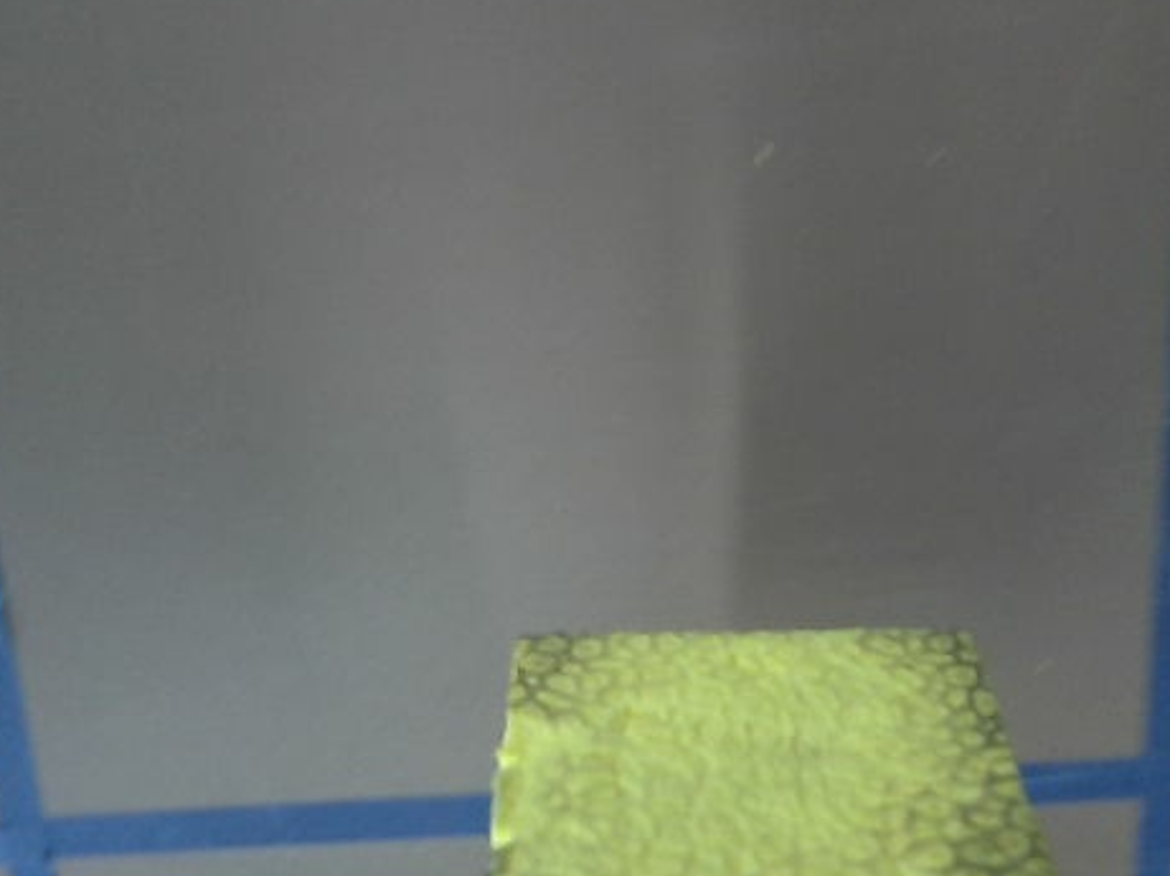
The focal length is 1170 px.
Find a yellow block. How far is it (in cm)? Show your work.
Pixel: (772, 867)
Edge pixels: (496, 855), (1046, 855)
Span in the image = 1046 - 496 = 550 px
Actual span ≈ 5.6 cm
Depth = focal length × actual span / span in the image = 1170 × 5.6 / 550 = 11.9 cm
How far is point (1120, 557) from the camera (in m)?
0.238
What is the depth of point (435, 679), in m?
0.244
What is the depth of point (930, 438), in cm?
23.1
